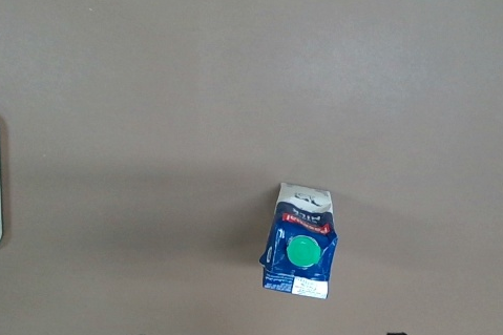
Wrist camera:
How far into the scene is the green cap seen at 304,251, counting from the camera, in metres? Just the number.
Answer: 0.420
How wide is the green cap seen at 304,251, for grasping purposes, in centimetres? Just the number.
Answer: 3.5
